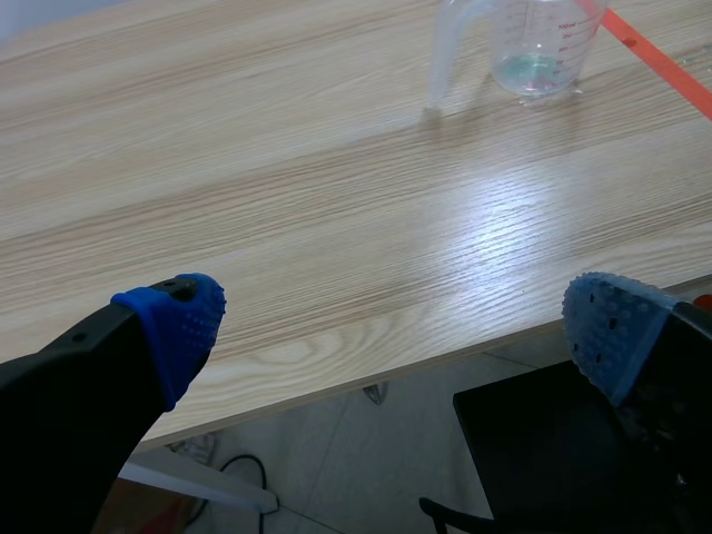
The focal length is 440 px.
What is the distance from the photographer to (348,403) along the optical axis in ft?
3.161

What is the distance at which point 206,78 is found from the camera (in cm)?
44.3

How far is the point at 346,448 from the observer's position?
0.915 metres

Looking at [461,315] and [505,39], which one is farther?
[505,39]

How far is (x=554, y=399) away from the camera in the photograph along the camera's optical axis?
44.5 cm

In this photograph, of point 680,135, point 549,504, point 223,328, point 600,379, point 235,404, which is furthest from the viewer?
point 549,504

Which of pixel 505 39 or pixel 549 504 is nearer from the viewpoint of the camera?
pixel 505 39

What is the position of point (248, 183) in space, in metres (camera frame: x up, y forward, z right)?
(0.075, 0.354, -0.090)

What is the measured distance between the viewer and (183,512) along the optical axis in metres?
0.869

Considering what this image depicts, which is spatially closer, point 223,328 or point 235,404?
point 235,404

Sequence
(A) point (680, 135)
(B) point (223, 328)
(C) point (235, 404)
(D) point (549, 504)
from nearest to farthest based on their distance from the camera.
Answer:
(C) point (235, 404) → (B) point (223, 328) → (A) point (680, 135) → (D) point (549, 504)

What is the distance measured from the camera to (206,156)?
0.379 meters

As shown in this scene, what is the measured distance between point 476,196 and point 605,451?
28.8 centimetres

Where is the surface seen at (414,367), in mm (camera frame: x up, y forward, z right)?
(-54, 259, 33)

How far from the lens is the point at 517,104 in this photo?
1.174ft

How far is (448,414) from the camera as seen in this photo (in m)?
0.919

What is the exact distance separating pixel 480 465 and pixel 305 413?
0.593 metres

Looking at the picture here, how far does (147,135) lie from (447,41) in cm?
28.1

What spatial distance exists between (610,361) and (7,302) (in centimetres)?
39.4

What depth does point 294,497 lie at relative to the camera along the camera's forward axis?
0.882 meters

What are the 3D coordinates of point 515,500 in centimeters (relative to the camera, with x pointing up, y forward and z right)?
(-21.2, 41.0, 14.8)

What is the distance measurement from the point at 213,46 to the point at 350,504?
0.817 m

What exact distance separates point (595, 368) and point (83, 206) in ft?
1.319
